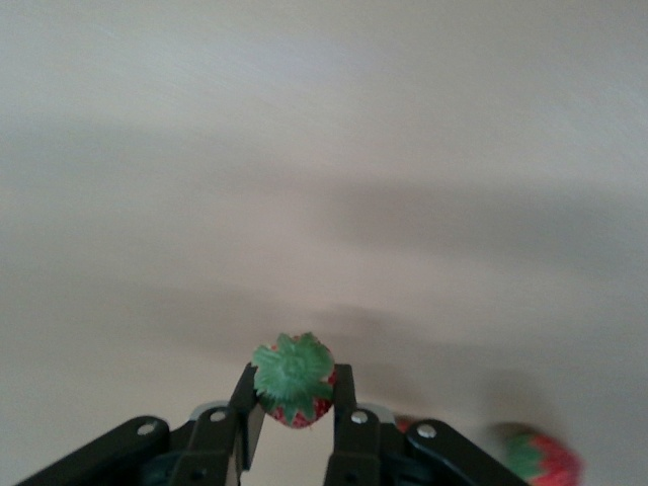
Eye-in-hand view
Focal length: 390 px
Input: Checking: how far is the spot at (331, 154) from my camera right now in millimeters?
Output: 183 millimeters
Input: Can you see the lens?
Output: No
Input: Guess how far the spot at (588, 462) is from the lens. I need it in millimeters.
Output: 207 millimeters
